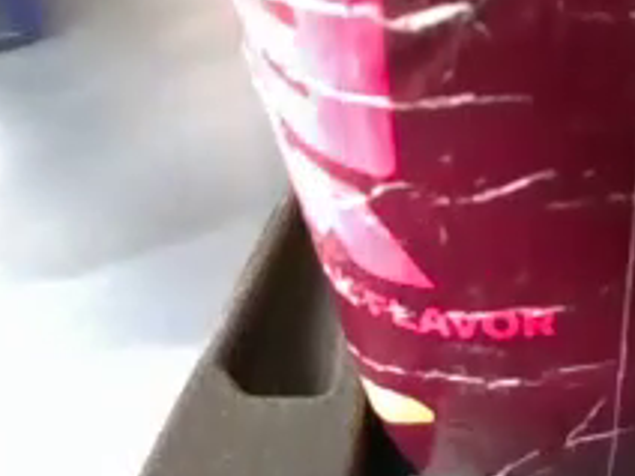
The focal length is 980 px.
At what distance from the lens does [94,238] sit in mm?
286

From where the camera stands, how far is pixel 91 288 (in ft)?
0.902

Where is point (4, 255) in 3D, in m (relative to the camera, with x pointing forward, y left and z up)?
(0.287, 0.084, -0.004)

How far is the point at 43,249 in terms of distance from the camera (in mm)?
286

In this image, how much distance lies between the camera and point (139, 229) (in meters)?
0.286

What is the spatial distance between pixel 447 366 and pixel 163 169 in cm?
23.4

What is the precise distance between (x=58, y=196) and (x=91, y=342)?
0.055 meters

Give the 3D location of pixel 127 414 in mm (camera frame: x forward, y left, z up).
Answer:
(250, 44, -41)

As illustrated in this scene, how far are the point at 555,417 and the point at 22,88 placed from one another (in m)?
0.286

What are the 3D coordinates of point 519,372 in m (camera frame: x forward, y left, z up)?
(0.073, -0.015, -0.010)

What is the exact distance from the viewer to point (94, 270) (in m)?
0.278

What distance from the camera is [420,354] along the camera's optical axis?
0.243 ft

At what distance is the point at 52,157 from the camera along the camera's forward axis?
0.309 metres

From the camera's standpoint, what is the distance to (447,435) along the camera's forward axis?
8.2 cm

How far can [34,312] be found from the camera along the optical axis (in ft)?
0.895
